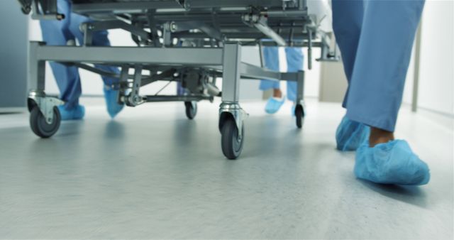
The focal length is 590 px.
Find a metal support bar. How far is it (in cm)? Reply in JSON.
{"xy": [131, 55], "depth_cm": 200.0}
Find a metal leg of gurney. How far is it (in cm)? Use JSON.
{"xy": [232, 104], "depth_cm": 187.1}
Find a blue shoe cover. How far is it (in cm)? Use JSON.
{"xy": [391, 164], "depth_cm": 150.7}
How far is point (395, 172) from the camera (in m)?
1.506
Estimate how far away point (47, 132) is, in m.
2.167
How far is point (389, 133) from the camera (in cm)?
163.1
